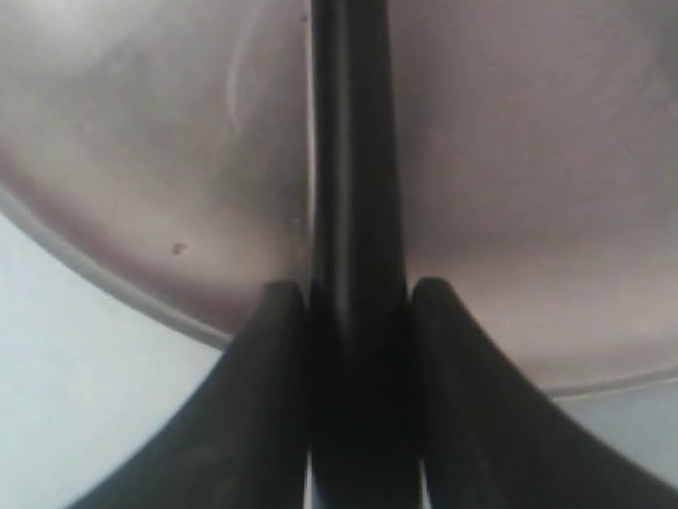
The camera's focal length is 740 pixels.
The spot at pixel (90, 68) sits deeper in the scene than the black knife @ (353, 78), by 3.6 cm.
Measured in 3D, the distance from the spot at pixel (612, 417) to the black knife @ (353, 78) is 10.0 cm.
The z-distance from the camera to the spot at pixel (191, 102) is 15.7 cm.
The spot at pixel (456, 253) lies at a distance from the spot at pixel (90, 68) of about 8.8 cm.
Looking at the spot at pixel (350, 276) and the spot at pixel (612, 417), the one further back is the spot at pixel (612, 417).
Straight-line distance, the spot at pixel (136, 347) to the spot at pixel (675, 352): 11.7 cm.
